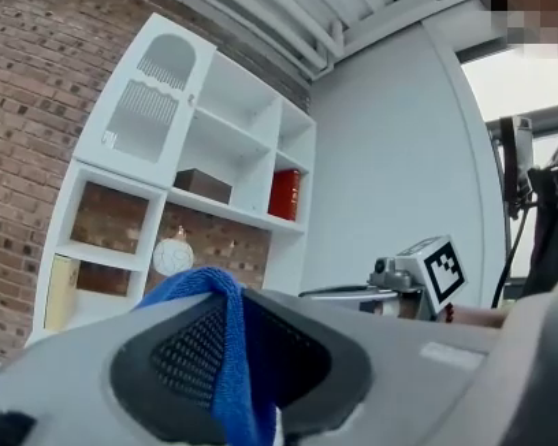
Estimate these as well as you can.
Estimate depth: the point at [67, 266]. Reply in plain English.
That's 37.0 cm.

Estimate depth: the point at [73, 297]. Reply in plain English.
That's 46.9 cm.

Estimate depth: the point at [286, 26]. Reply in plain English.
That's 101.7 cm.

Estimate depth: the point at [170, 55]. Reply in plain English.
That's 54.9 cm.

